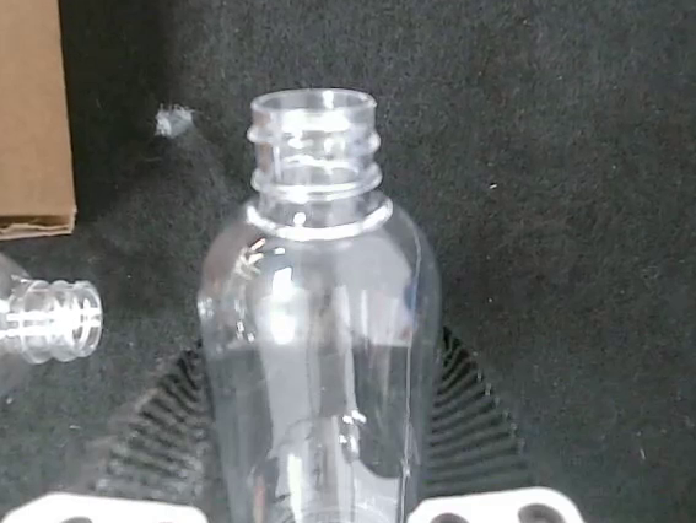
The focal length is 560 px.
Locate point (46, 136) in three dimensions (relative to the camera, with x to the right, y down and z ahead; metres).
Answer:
(-0.072, -0.030, 0.133)

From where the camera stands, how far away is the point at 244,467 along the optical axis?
105 millimetres

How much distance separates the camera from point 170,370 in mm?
106

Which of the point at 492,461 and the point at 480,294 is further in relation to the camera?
the point at 480,294

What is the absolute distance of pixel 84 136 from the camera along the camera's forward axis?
15.1cm

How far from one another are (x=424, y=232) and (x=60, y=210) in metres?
0.092

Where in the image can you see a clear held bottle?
(318, 284)

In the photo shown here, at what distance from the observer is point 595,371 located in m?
0.151

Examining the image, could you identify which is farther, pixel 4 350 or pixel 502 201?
pixel 502 201

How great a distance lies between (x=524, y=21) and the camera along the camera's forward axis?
146mm

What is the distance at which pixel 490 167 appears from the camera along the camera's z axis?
0.488ft

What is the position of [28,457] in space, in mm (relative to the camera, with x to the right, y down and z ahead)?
(-91, 56, 158)

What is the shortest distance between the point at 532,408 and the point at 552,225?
5.0cm

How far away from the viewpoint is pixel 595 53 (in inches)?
5.74

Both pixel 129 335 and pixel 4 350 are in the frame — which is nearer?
pixel 4 350

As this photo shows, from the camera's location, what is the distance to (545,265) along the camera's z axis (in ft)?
0.492

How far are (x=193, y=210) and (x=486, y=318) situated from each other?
8.5 cm

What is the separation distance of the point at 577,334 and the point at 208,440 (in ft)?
0.332
